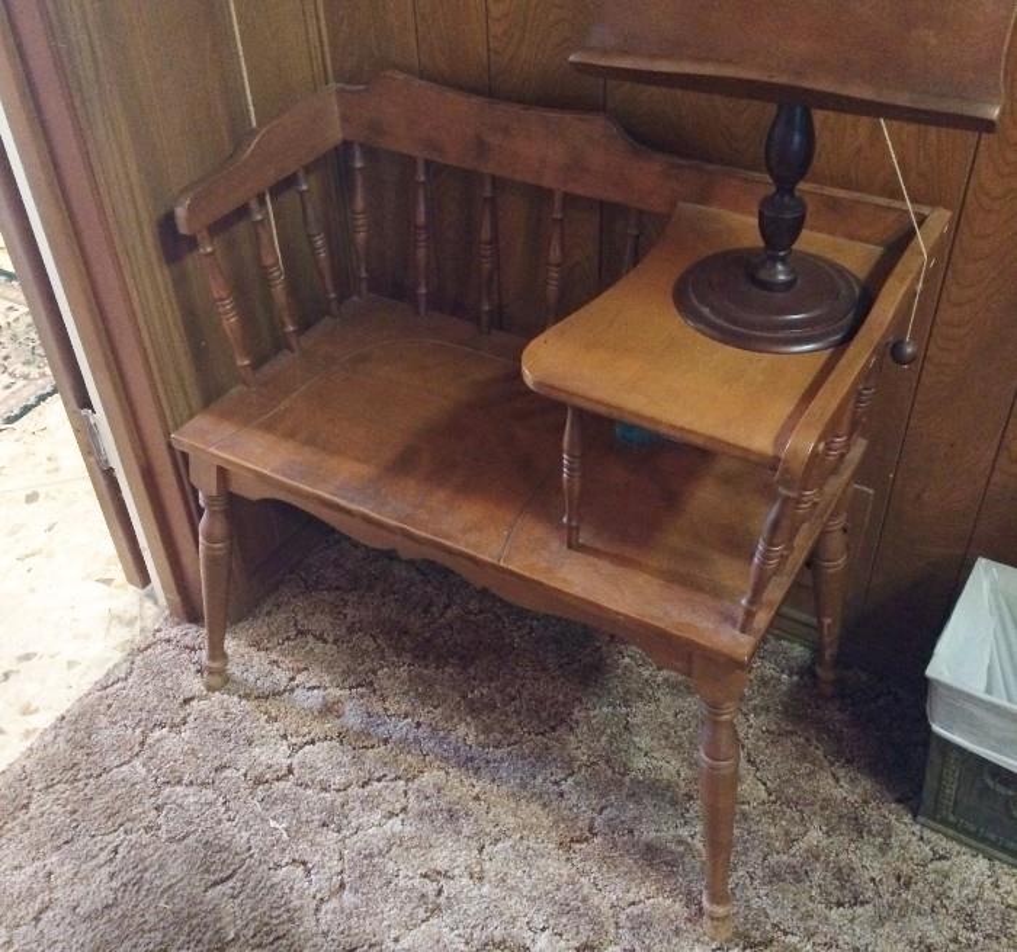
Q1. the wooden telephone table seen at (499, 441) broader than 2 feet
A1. yes

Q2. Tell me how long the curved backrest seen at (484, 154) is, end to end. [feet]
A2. approximately 2.9 feet

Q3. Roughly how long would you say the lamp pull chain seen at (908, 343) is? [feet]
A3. approximately 0.9 feet

